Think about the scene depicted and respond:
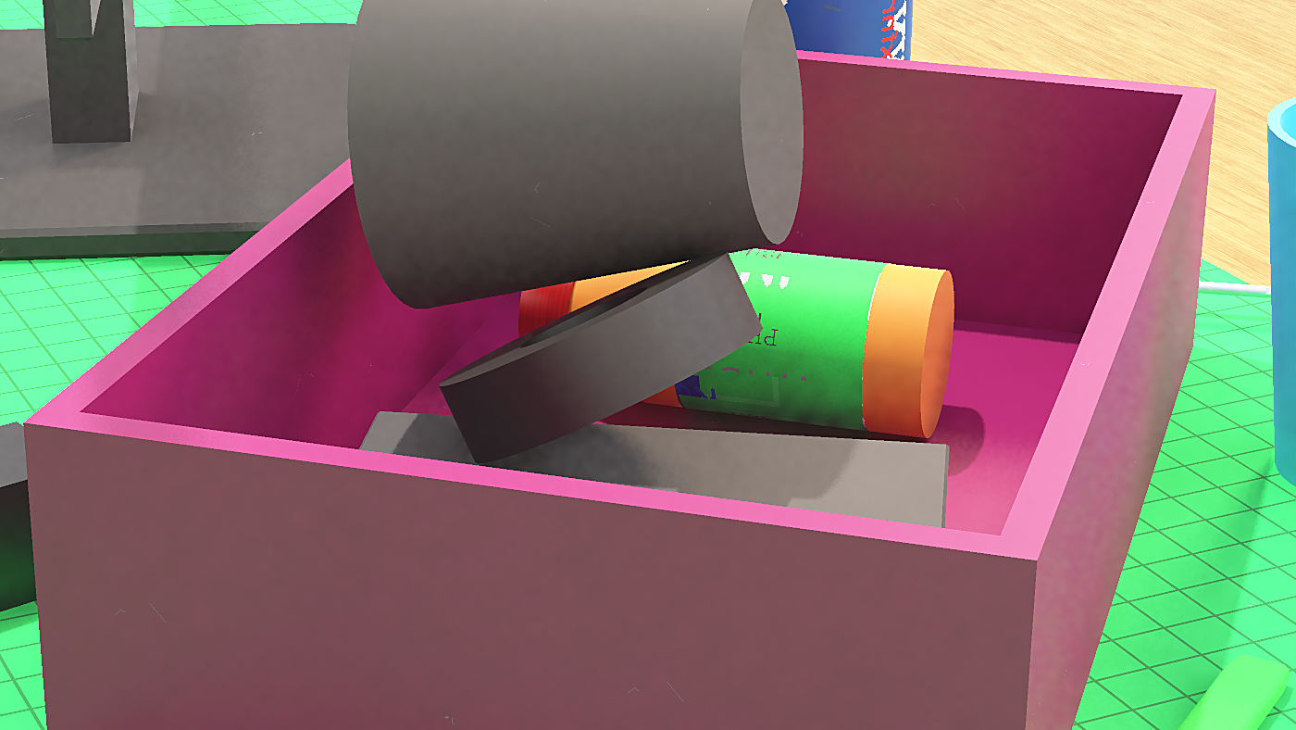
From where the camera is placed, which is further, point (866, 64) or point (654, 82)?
point (866, 64)

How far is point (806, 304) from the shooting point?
729 millimetres

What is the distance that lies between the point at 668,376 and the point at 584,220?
0.05 m

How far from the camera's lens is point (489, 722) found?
1.852 feet

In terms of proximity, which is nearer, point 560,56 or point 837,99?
point 560,56

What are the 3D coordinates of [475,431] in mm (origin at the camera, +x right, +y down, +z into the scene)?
(-38, 15, 638)

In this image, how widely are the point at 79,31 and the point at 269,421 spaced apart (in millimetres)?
99

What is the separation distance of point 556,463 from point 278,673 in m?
0.11

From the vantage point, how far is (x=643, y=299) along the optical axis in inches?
24.53

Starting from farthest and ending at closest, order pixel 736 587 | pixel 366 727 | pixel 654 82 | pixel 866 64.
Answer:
pixel 866 64 > pixel 654 82 > pixel 366 727 > pixel 736 587

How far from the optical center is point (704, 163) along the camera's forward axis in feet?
2.12

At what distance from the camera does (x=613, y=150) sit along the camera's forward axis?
2.123ft

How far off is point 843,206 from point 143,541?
11.90 inches

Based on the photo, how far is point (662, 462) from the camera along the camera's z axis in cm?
66.4

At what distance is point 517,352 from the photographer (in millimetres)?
640

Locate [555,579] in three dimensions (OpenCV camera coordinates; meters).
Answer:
(-0.017, 0.040, 0.548)

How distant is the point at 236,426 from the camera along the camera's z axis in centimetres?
65.2
